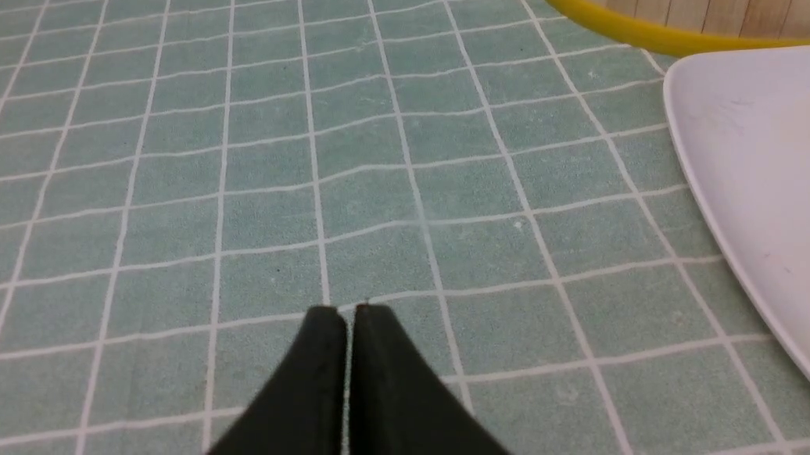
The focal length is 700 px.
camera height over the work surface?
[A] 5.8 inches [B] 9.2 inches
B
